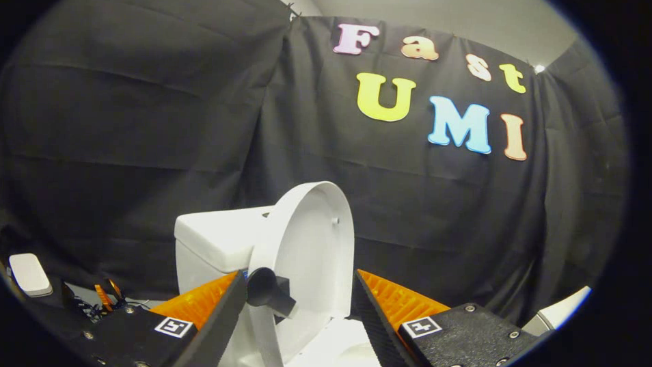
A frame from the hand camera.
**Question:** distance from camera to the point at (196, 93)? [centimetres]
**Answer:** Approximately 86.8 centimetres.

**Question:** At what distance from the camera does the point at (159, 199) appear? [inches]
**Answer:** Approximately 32.0 inches.

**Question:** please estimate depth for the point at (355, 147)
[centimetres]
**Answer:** Approximately 116.3 centimetres.

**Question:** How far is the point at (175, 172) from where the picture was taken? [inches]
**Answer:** Approximately 34.4 inches.

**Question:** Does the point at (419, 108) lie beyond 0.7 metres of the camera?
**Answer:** Yes.

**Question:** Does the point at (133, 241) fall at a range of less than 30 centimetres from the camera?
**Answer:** No.

